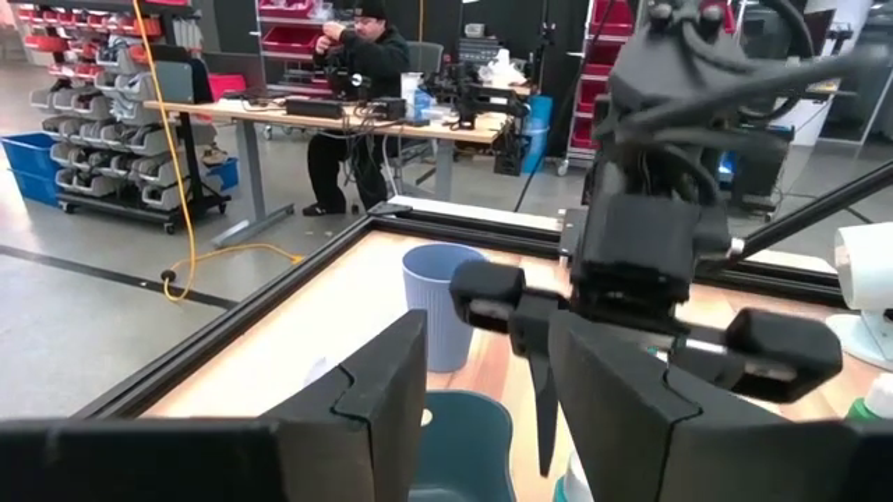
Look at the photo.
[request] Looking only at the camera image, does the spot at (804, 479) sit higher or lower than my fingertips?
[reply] The spot at (804, 479) is lower in the camera image.
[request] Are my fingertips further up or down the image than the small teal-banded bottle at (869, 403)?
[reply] The fingertips are further up in the image.
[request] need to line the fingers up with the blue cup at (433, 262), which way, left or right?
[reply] Left for the blue cup at (433, 262).
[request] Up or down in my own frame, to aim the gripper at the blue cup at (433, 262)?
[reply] In the gripper's own frame, pointing straight at the blue cup at (433, 262) requires the gripper to move down.
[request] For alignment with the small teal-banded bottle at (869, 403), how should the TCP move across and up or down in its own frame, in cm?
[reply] Shift 27.3 cm to the right and 14.3 cm down.
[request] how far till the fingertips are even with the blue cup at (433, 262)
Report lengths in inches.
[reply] About 12.4 in, forward only.
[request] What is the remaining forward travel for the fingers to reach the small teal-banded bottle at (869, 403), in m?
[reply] That'd be 0.155 m.
